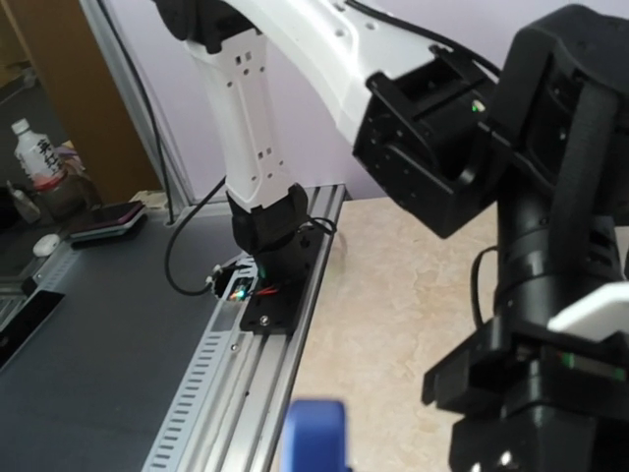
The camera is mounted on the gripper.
Of the spot at (x=511, y=403) and the spot at (x=48, y=172), the more remote from the camera is the spot at (x=48, y=172).
Of the spot at (x=526, y=104) and the spot at (x=174, y=352), the more remote from the camera is the spot at (x=174, y=352).
Of the spot at (x=264, y=21) and the spot at (x=544, y=64), the more remote from the camera is the spot at (x=264, y=21).
